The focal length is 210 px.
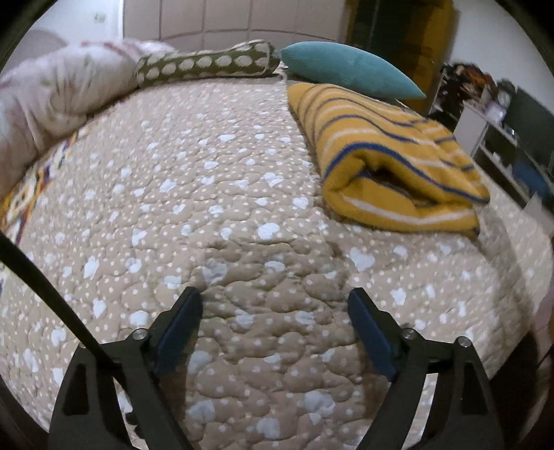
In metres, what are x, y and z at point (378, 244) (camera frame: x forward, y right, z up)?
(0.143, 0.075, -0.009)

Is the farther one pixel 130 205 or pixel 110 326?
pixel 130 205

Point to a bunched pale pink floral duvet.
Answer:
[52, 93]

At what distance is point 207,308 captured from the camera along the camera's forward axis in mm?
106

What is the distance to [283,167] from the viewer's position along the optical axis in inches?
7.61

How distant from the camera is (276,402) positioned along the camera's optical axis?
0.077 metres

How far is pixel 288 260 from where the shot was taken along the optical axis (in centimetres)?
13.0

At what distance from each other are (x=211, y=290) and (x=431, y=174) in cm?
19.1

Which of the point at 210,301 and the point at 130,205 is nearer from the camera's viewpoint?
the point at 210,301

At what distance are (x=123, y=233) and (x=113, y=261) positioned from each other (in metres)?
0.025

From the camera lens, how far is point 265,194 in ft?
0.550

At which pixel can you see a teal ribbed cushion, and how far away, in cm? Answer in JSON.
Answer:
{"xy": [346, 68], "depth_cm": 40.7}

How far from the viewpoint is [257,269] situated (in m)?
0.124

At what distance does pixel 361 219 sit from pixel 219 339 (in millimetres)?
120

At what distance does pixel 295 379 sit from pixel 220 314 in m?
0.052

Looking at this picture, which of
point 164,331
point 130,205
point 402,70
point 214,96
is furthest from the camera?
point 402,70

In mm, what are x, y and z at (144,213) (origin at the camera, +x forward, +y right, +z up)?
(145, -104, 14)

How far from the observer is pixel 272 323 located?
4.10 inches

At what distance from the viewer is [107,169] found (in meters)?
0.181
